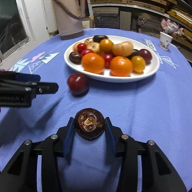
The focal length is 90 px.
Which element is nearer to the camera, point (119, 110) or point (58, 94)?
point (119, 110)

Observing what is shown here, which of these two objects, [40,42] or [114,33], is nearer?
[114,33]

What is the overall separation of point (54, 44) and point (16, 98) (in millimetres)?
458

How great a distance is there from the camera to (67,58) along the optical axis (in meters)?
0.20

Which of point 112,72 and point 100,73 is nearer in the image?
point 112,72

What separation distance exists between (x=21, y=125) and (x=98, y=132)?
6.11 inches

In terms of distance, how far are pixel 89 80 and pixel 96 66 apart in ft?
0.14

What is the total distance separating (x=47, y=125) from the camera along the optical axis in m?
0.13

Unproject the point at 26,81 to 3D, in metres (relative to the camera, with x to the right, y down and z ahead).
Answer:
(-0.145, -0.031, 0.149)

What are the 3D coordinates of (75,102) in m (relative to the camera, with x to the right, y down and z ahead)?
(-0.037, 0.011, 0.160)

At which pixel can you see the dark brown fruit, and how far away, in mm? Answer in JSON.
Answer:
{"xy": [90, 124], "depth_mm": 105}

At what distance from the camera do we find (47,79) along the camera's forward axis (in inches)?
8.25

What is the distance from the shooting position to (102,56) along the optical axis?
19.2 cm

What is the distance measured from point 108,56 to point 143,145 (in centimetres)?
18.0

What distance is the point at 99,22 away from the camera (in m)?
1.07

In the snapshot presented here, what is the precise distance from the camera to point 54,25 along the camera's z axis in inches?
44.74

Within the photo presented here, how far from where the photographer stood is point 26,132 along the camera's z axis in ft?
0.40

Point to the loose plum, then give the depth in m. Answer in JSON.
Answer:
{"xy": [77, 83], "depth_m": 0.148}

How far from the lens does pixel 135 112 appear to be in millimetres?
138
